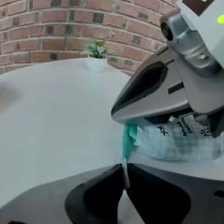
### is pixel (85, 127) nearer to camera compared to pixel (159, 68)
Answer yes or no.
No.

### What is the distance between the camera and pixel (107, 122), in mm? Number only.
156

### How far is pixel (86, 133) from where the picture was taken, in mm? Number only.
136

